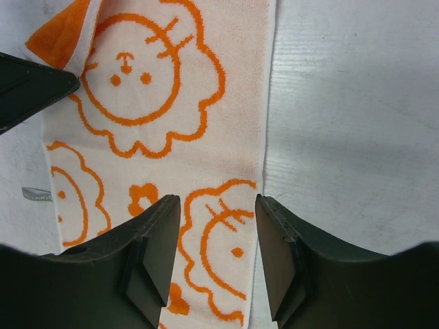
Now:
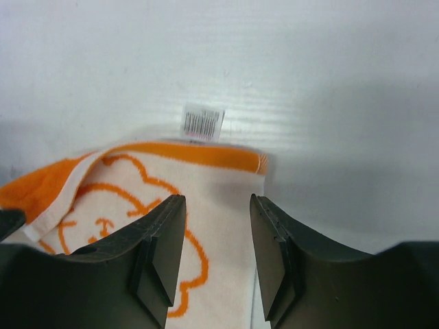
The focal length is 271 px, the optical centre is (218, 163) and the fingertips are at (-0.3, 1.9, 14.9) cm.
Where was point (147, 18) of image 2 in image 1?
out of view
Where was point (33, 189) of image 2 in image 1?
[59, 35]
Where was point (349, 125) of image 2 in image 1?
out of view
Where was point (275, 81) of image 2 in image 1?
out of view
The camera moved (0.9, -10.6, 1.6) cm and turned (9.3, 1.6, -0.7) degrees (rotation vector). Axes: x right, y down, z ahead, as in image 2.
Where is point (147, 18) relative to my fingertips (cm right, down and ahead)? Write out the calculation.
In image 1: out of view, so can't triangulate
Depth ≈ 19.1 cm
Right of the camera = (x - centre x) · depth / focal length = (147 - 218) · 19.1 / 271 = -5.0 cm
Down from the camera = (y - centre y) · depth / focal length = (18 - 163) · 19.1 / 271 = -10.2 cm
From the fingertips = (right, down, depth) - fingertips = (-5.0, -10.2, 19.1) - (-0.3, 1.9, 14.9) = (-4.7, -12.1, 4.2) cm
Is that point where the fingertips would close? no
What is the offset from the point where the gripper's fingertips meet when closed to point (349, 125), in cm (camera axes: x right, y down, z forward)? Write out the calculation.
In image 1: out of view, so can't triangulate
Depth ≈ 16.0 cm
Right of the camera = (x - centre x) · depth / focal length = (349 - 218) · 16.0 / 271 = 7.7 cm
Down from the camera = (y - centre y) · depth / focal length = (125 - 163) · 16.0 / 271 = -2.2 cm
From the fingertips = (right, down, depth) - fingertips = (7.7, -2.2, 16.0) - (-0.3, 1.9, 14.9) = (8.0, -4.1, 1.1) cm
Is that point where the fingertips would close? no
